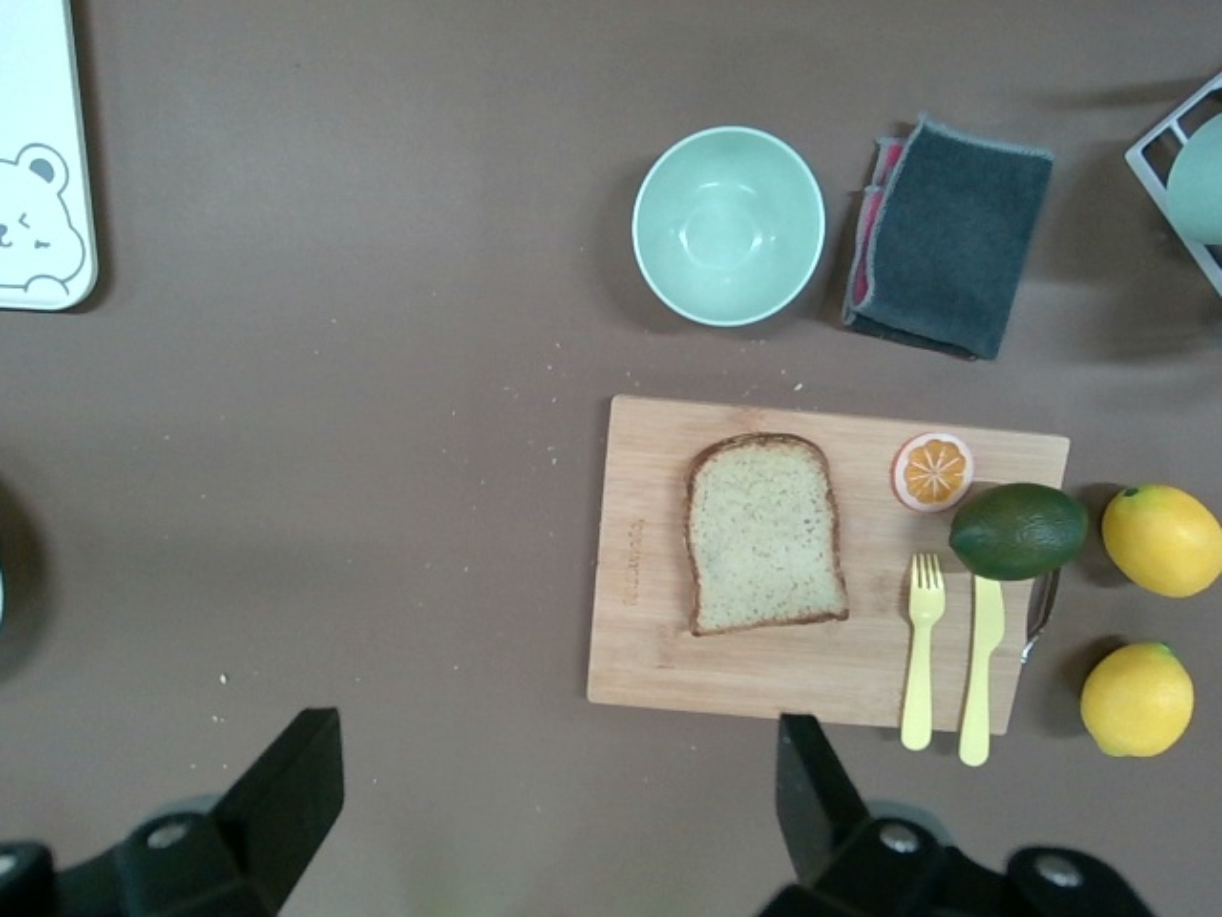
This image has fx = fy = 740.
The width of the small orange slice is 6 cm.
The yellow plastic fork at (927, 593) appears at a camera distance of 54 cm.
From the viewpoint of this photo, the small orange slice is 52 cm away.
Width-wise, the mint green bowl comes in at 12 cm.
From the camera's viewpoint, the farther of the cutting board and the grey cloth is the cutting board.
